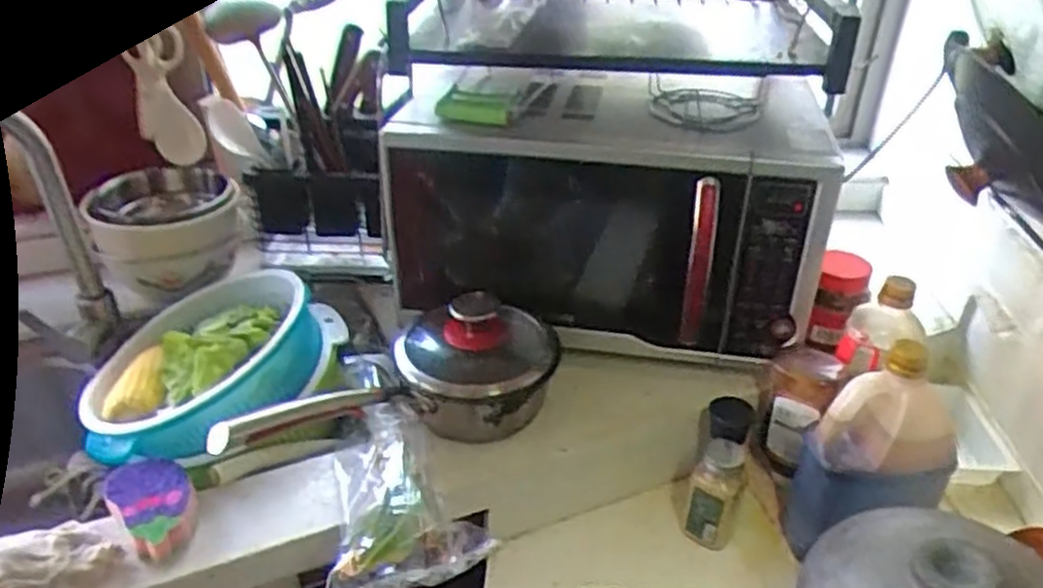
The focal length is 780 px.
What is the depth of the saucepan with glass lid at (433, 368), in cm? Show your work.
Endpoints: (210, 427), (539, 411)
Actual span ≈ 34.7 cm
Span in the image = √((539 − 210)² + (427 − 411)²) = 329 px
Distance from the camera = focal length × actual span / span in the image = 780 × 34.7 / 329 = 82.3 cm
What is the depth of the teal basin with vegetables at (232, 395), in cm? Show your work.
Endpoints: (82, 447), (311, 310)
Actual span ≈ 31.0 cm
Span in the image = √((311 − 82)² + (447 − 310)²) = 267 px
Distance from the camera = focal length × actual span / span in the image = 780 × 31.0 / 267 = 90.6 cm
